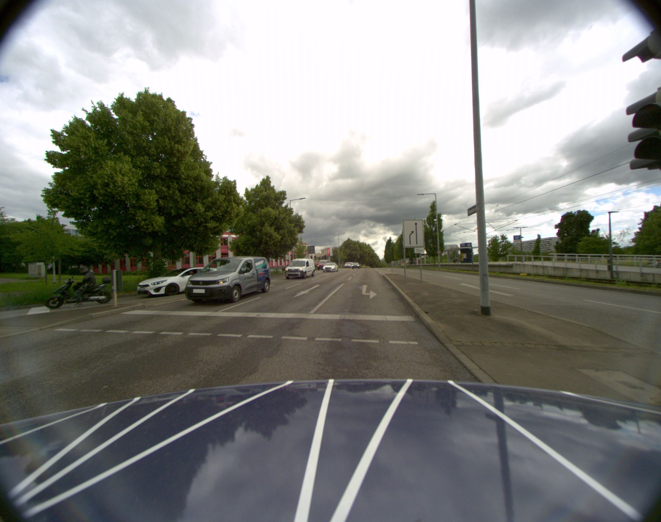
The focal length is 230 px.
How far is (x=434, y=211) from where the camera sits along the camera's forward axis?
36.2m

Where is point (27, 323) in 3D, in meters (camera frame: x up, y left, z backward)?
(-1.65, 8.44, -6.44)

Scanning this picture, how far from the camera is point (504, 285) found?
1354cm

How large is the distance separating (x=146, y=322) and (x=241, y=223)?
2387 cm

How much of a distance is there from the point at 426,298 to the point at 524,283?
982 centimetres

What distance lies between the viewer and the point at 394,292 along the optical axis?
36.9 ft

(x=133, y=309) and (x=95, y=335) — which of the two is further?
(x=133, y=309)

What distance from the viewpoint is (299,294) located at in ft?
37.6

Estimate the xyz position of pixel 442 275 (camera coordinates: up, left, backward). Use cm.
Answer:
(-115, -1038, -2169)

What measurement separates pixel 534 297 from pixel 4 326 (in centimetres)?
1738

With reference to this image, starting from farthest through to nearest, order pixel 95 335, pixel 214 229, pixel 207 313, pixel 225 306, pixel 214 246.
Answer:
pixel 214 246, pixel 214 229, pixel 225 306, pixel 207 313, pixel 95 335

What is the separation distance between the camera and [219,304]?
8.22 metres

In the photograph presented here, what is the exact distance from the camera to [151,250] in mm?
15700

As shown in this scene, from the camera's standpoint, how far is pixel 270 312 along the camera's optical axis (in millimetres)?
7549

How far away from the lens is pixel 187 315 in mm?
7391

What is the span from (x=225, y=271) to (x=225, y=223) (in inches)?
249

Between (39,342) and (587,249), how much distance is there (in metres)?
53.2

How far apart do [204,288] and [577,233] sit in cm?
6435

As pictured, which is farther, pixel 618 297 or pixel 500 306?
pixel 618 297

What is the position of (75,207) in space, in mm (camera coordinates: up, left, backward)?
(3016, 13843, -12548)

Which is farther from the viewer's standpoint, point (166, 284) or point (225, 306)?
point (166, 284)

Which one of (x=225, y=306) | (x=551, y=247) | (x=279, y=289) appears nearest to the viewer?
(x=225, y=306)

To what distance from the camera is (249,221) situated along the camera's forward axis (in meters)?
27.3
